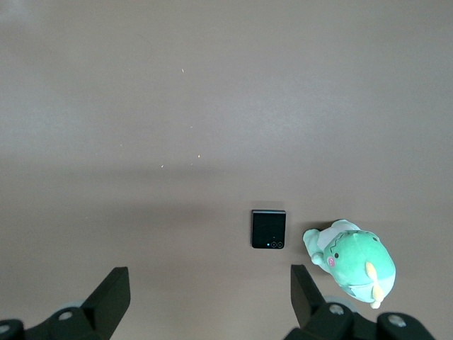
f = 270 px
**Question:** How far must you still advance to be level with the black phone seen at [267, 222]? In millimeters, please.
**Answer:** 407 mm.

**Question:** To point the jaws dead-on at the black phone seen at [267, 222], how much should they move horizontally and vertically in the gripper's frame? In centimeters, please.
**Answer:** Right by 9.9 cm; down by 9.7 cm.

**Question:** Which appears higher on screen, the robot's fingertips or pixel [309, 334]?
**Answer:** The robot's fingertips.

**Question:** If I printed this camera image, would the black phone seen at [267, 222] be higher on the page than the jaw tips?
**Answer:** Yes.

